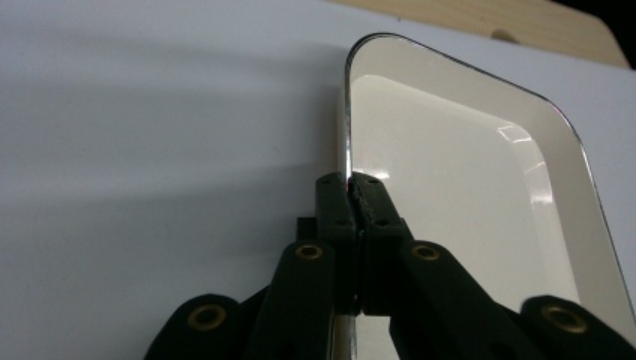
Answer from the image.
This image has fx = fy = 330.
Query: Guess how far pixel x=579, y=69 is from the lens. (Unit: centimeters) Leave out the unit.
Result: 26.8
Query: pixel x=606, y=42 vs pixel x=500, y=69, which is further away
Result: pixel x=606, y=42
Query: Quick one: depth of pixel x=87, y=114 (centimeters)? Leave out the unit.
Result: 10.3
Query: distance from camera to pixel x=515, y=161 (centimeters)? Leave out the unit.
Result: 18.4
Query: Checking: how far is pixel x=578, y=249 from my camera right now (centimeters)? Leave out the unit.
Result: 16.5
